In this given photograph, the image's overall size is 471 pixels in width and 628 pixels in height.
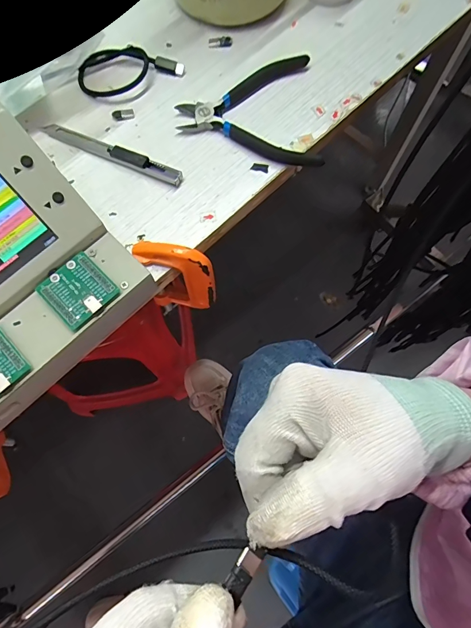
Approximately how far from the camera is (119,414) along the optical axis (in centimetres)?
99.9

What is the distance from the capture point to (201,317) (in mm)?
1065

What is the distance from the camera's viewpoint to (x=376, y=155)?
1127 mm

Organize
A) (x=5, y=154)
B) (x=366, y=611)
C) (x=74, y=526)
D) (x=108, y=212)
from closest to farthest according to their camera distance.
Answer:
(x=5, y=154) → (x=108, y=212) → (x=366, y=611) → (x=74, y=526)

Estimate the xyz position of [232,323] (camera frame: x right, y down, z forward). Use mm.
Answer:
(-12, 30, 1088)

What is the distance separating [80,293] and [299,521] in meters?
0.183

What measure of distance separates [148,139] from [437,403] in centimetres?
28.9

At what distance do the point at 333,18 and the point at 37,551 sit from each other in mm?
1071

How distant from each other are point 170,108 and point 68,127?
87 mm

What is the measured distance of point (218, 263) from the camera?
106.0cm

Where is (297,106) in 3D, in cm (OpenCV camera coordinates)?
(5.2, -17.5, 33.6)

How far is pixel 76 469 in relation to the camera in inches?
36.60

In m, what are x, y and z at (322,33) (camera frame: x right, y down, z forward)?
(0.078, -0.253, 0.365)

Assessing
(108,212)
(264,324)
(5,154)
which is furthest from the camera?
(264,324)

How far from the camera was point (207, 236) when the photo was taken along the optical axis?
28.8 centimetres

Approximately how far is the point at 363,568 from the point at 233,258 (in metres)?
0.833

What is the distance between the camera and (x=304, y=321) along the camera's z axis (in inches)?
44.69

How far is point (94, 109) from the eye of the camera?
33.3 centimetres

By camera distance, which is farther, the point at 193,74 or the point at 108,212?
the point at 193,74

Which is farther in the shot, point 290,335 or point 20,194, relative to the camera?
point 290,335

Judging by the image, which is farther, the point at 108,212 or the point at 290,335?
the point at 290,335

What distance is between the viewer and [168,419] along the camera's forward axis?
100.6 cm

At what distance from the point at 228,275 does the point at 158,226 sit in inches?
30.80
